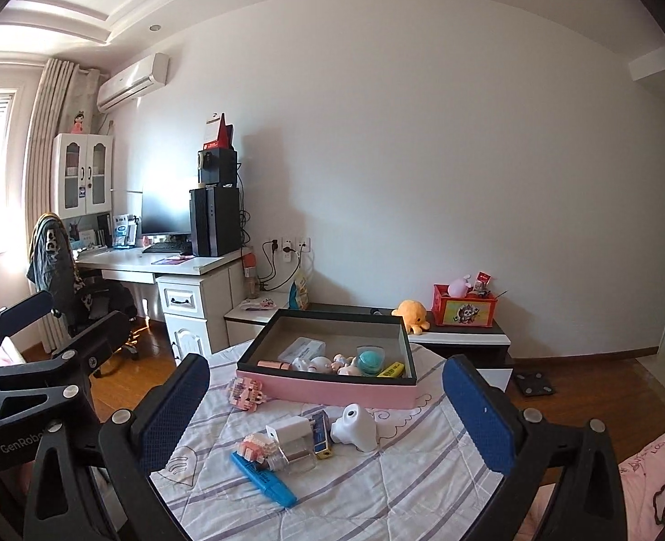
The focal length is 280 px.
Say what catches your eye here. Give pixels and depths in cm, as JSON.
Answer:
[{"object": "low cabinet", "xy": [465, 337], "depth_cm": 122.3}, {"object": "white figurine", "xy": [354, 427], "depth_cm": 29.8}, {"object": "white charger", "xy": [291, 432], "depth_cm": 30.8}, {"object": "pink block toy", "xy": [245, 394], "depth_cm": 37.2}, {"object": "blue marker", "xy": [264, 479], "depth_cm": 23.9}, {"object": "pink box", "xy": [329, 389], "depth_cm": 38.9}]

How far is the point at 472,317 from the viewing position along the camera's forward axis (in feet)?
4.321

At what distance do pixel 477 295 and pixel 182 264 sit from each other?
1.541 m

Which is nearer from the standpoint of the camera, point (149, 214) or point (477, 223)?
point (477, 223)

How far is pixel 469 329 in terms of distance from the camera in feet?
4.273

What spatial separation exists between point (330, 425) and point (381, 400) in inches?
3.41

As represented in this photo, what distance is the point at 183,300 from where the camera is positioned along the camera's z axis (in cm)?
121.2

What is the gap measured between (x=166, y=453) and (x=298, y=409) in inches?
13.99

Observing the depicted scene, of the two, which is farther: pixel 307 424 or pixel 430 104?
pixel 430 104

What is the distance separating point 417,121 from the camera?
1348 millimetres

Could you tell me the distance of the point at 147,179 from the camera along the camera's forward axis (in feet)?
5.650

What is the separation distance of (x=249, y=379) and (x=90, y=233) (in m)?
2.438

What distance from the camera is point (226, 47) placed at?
140.1 centimetres

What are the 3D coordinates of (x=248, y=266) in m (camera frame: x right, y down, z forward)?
(-0.481, -0.025, 1.563)

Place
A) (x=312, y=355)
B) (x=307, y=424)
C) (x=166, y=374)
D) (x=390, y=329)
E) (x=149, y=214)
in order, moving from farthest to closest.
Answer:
(x=149, y=214) > (x=166, y=374) > (x=390, y=329) > (x=312, y=355) > (x=307, y=424)

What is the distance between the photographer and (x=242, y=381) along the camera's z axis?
0.386 m

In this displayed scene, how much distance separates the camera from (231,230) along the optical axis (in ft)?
4.864

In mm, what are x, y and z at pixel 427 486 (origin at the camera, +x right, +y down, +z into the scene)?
(111, 245, 235)
